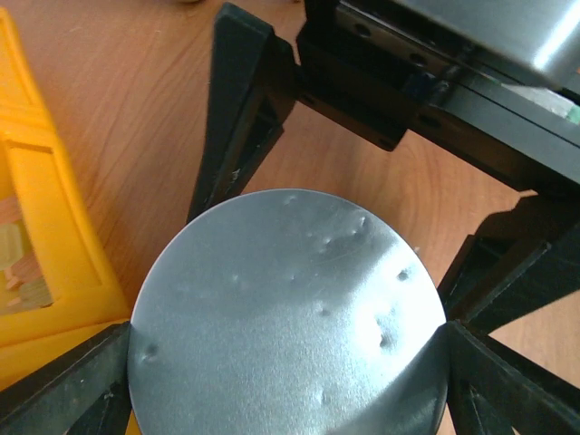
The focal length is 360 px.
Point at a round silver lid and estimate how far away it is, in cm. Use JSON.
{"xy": [288, 314], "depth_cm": 9.3}
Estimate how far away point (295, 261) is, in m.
0.10
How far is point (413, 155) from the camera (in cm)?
23.0
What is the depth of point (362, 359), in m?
0.09
